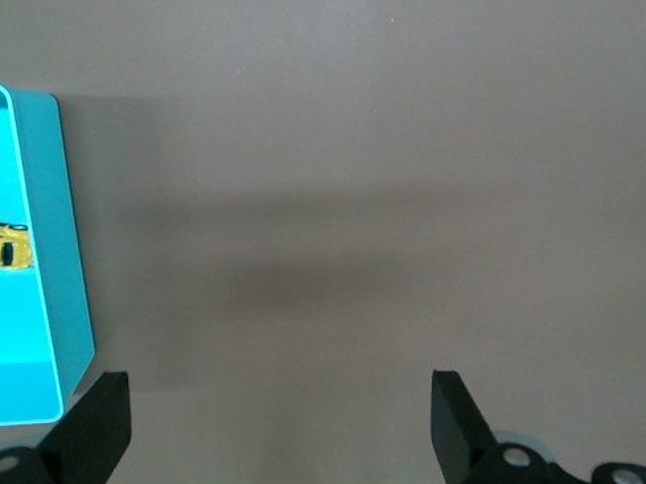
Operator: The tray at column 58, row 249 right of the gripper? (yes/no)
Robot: No.
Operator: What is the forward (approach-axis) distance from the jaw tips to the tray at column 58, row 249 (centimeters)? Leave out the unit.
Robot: 34.0
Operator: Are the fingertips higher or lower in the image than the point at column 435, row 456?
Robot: Higher.
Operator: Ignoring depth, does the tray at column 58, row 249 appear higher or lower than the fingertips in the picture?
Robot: Higher.
